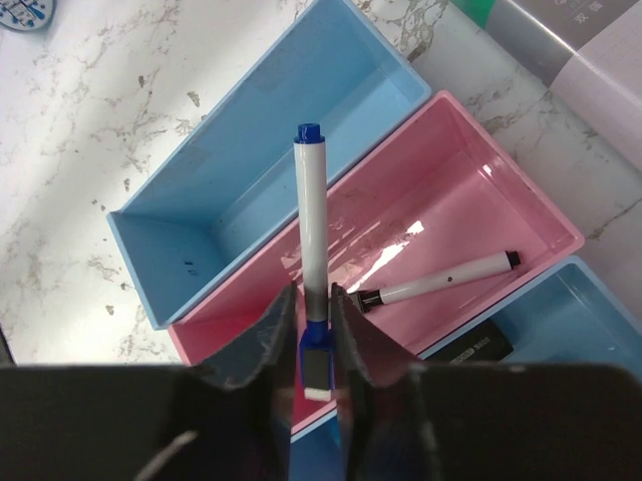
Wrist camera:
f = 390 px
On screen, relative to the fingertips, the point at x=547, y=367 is lower.
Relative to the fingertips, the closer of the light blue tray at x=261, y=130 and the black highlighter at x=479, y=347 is the black highlighter.
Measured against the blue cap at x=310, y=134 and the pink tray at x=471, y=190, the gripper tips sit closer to the blue cap.
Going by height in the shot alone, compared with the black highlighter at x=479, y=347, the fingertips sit higher.
